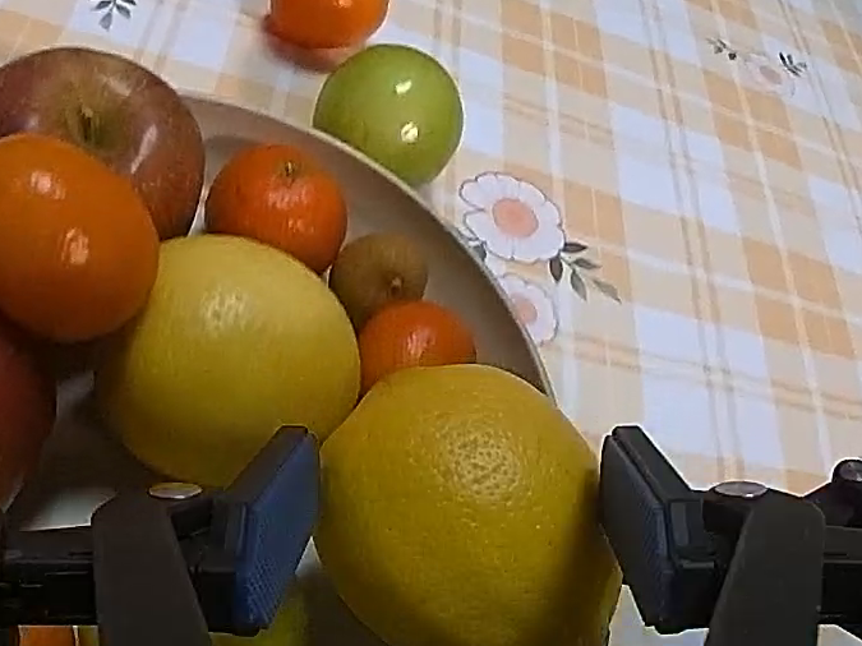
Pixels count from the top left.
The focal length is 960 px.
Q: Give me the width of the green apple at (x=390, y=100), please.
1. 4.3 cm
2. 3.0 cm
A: 1
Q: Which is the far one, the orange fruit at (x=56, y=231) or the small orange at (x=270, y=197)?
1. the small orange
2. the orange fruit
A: 1
